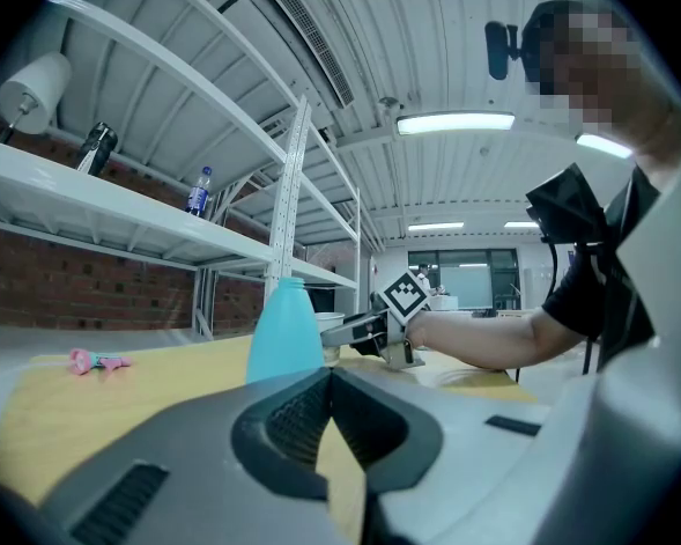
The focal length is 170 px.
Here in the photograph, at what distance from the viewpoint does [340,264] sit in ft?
8.31

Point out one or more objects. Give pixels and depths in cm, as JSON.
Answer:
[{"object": "vase", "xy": [286, 330], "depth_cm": 14.0}]

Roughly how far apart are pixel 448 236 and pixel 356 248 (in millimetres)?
4464

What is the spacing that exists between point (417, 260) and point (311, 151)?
15.765ft

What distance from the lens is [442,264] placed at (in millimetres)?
4835

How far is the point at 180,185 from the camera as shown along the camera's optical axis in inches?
26.37

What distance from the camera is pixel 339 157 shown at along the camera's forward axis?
2.26 m

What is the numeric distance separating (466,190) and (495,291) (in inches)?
126.55

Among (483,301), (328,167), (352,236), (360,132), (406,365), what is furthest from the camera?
(483,301)

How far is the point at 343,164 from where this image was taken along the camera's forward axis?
240.5cm

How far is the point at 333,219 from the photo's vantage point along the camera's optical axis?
3.675 ft

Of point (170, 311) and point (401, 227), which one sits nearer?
point (170, 311)

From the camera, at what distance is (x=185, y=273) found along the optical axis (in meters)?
0.76

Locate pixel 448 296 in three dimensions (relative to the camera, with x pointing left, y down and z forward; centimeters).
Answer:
(-181.3, 39.3, 268.5)

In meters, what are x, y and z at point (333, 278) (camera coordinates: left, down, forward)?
(0.041, 0.034, 1.037)

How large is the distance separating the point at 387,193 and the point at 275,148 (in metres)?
2.91

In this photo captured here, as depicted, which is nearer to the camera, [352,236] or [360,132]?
[352,236]

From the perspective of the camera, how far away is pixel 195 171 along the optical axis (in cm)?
63.8
